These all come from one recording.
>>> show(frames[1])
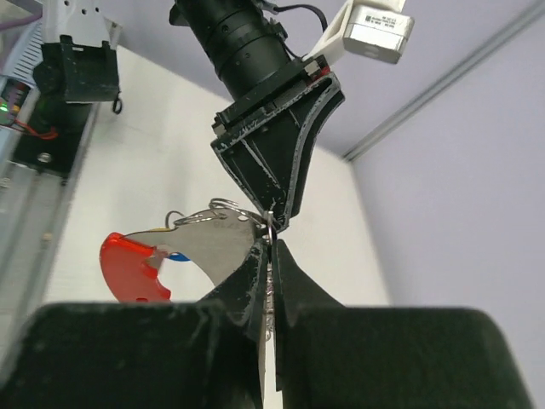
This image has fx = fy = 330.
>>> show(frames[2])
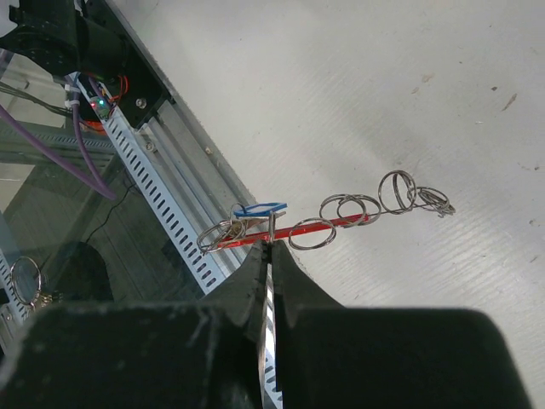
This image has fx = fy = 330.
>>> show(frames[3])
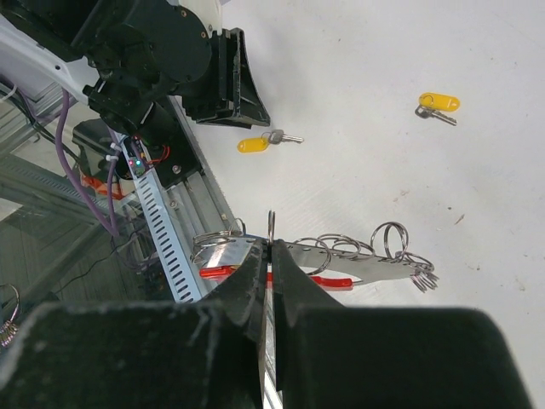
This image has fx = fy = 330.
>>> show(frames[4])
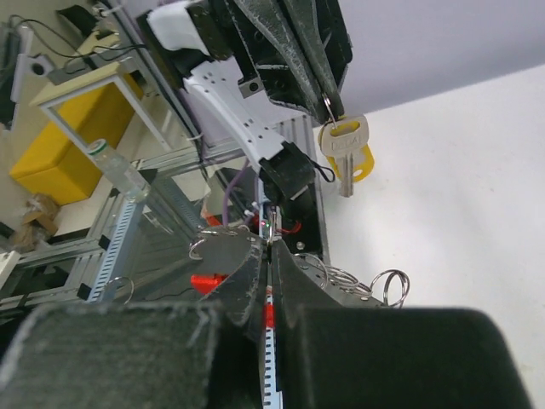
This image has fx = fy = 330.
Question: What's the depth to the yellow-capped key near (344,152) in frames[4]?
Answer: The camera is 16.2 cm from the yellow-capped key near (344,152) in frames[4].

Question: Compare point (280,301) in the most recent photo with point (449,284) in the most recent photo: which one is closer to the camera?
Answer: Point (280,301) in the most recent photo, by the look of it.

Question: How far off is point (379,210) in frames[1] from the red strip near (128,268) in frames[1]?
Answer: Roughly 86.4 cm.

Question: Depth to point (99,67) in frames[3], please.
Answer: 30.1 cm.

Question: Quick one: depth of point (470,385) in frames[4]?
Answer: It's roughly 2.9 cm from the lens.

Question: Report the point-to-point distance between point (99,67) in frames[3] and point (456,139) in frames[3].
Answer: About 40.0 cm, straight-line.

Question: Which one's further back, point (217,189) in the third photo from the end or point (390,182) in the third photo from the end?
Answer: Probably point (217,189) in the third photo from the end.

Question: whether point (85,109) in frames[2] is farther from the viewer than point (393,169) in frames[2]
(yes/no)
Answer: Yes.

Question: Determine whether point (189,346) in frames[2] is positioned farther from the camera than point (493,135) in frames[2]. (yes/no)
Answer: No.

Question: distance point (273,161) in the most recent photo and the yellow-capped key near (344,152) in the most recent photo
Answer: Looks like 36.0 cm.

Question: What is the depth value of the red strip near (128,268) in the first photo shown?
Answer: I'd estimate 15.4 cm.

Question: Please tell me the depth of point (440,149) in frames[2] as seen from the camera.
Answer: Depth: 28.8 cm.

